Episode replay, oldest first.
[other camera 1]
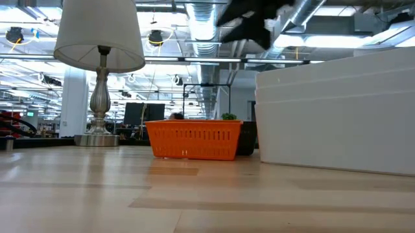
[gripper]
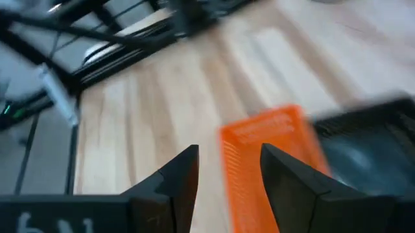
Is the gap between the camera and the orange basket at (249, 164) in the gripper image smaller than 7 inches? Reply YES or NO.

NO

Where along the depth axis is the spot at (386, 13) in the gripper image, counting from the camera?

14.4 inches

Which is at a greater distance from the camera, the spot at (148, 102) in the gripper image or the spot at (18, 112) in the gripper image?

the spot at (18, 112) in the gripper image

